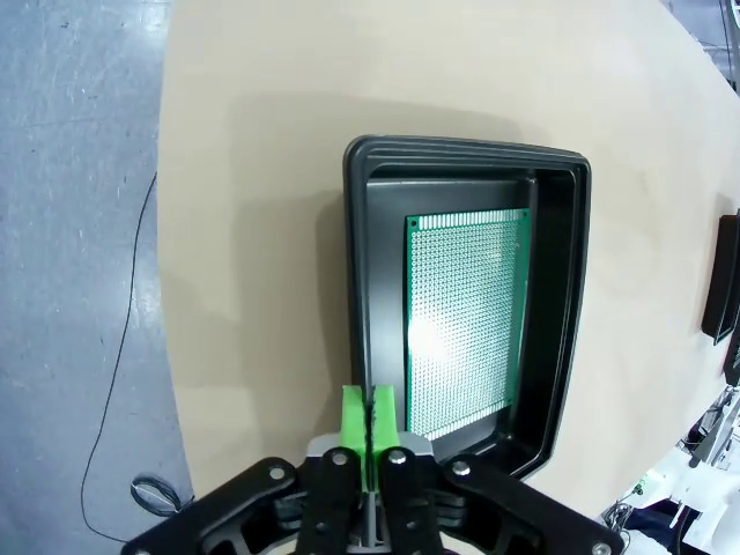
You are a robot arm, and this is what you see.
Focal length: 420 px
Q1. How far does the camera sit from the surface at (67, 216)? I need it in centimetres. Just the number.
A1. 77.7

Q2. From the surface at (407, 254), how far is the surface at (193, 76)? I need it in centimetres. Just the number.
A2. 10.7

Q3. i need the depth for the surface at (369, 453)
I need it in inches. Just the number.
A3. 4.7

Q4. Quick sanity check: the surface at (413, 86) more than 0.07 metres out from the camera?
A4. yes

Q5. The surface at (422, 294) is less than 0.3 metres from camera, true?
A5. yes

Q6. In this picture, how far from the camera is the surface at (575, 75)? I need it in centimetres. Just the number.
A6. 21.3

